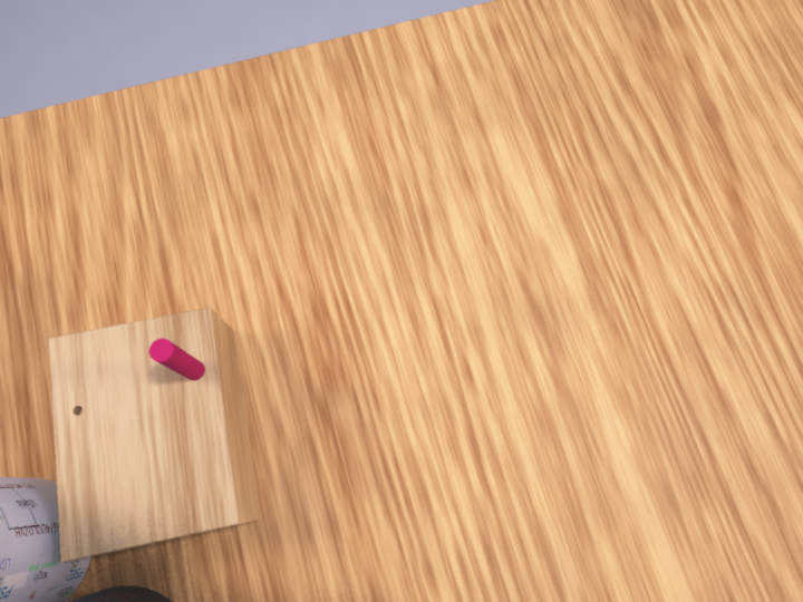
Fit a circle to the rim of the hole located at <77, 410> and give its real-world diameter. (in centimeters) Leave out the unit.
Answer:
0.4
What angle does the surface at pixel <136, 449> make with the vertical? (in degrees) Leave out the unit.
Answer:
90
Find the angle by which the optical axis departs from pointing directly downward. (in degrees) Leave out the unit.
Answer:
16
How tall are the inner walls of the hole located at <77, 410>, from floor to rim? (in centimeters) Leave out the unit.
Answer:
0.6
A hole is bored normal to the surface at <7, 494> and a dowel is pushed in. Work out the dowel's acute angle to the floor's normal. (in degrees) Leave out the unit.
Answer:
90
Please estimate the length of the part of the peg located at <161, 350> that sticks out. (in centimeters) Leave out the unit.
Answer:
4.4
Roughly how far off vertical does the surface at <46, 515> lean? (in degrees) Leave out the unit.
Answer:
0
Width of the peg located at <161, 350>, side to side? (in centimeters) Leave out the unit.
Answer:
0.9
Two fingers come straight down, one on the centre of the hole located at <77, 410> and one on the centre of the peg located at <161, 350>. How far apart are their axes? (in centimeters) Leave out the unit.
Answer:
5.3
